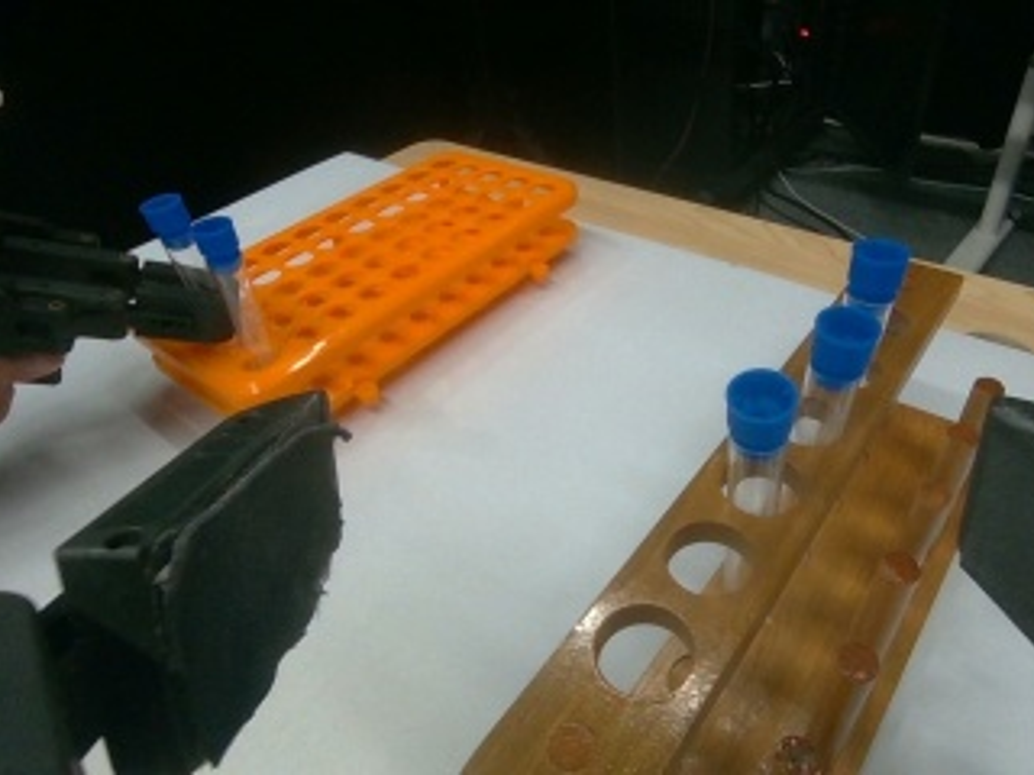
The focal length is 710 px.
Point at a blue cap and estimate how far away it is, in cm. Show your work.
Position in the image: (760, 392)
Opposite edges: (762, 369), (762, 453)
Apparent size = 453 − 369 = 84 px
Physical size ≈ 2.0 cm
Depth = focal length × physical size ÷ apparent size = 710 × 2.0 ÷ 84 = 16.9 cm
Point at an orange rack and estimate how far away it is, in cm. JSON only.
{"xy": [379, 272], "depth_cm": 37.6}
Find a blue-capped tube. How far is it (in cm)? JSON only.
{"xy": [848, 330], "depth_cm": 18.4}
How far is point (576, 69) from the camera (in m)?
1.506
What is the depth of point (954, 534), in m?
0.258
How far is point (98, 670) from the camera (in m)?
0.061
